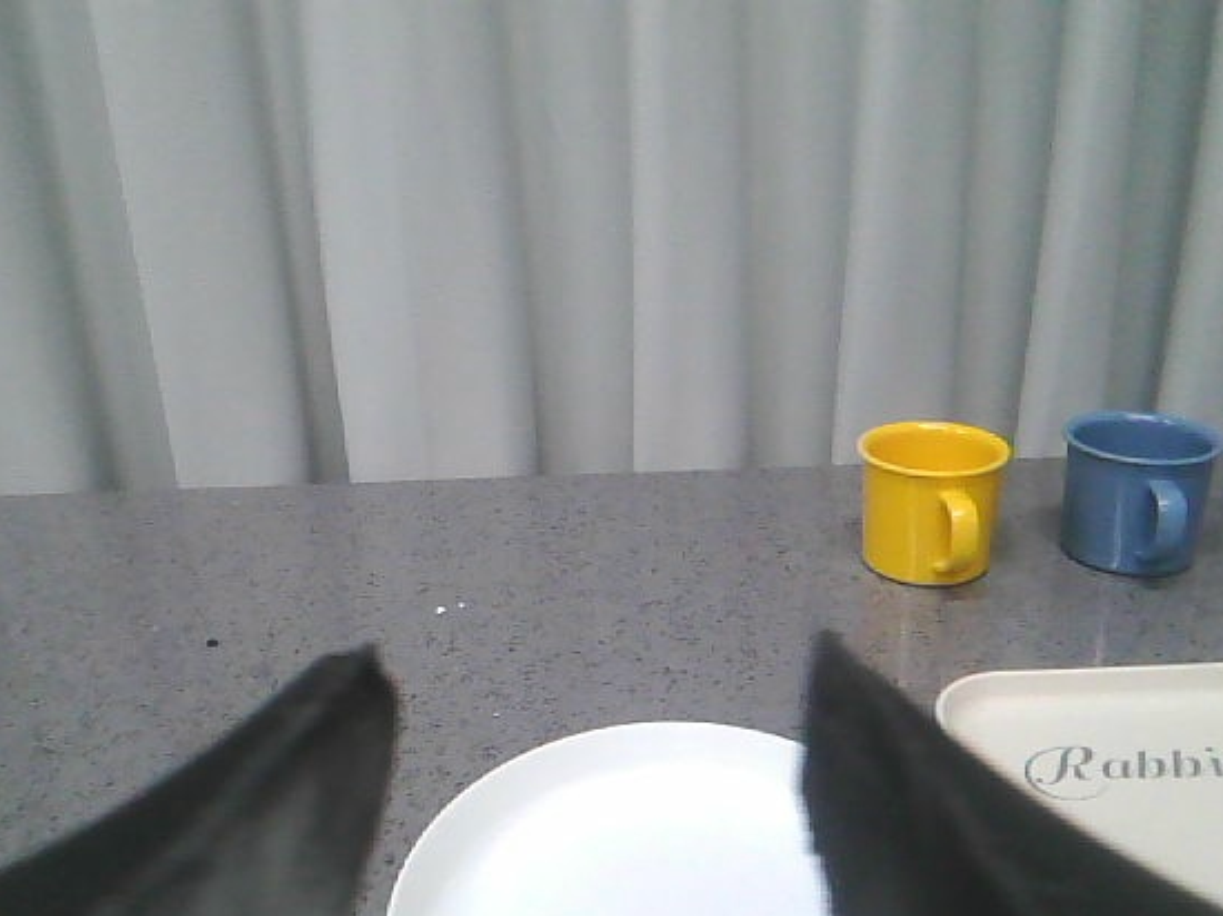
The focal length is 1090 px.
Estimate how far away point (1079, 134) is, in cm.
65.8
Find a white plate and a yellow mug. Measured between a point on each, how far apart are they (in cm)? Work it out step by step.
White plate: pixel (625, 877), depth ~ 39.4 cm
Yellow mug: pixel (917, 479), depth ~ 55.4 cm
Offset in the image plane ~ 20.9 cm
Depth offset = 55.4 - 39.4 = 16.0 cm
Distance = sqrt(offset in the image plane**2 + depth offset**2) = sqrt(20.9**2 + 16.0**2) = 26.3 cm
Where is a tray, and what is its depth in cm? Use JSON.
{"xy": [1179, 761], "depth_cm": 42.7}
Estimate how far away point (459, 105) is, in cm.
65.4
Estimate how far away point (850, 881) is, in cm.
10.1
